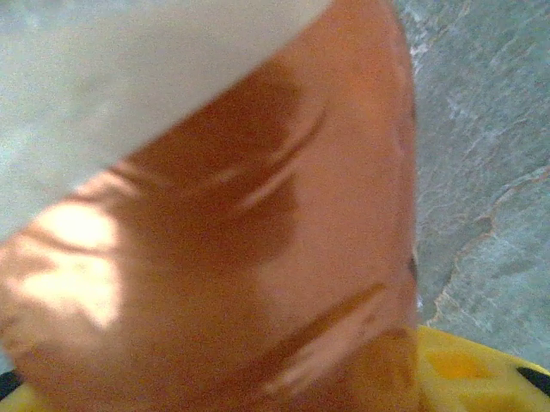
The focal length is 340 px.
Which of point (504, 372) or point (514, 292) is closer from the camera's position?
point (504, 372)

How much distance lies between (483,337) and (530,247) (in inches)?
1.22

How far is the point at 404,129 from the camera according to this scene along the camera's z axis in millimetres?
89

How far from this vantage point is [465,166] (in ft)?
0.302

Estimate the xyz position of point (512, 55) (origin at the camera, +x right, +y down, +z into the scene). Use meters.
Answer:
(0.060, -0.038, 0.085)

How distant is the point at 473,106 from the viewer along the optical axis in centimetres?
8.9

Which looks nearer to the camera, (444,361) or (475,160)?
(444,361)

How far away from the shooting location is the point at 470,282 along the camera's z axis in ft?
0.325

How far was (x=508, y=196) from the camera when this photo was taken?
0.305ft

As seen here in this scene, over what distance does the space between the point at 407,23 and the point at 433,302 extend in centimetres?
7.9

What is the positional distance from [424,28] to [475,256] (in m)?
0.065

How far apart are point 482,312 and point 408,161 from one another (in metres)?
0.053

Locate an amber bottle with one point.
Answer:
(259,258)

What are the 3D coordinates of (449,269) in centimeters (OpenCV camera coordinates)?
(5.1, 2.0, 9.9)

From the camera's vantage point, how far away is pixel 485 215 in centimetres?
9.4

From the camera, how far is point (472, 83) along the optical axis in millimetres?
87

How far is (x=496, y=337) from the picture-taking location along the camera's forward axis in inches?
4.02

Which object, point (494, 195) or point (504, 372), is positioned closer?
point (504, 372)
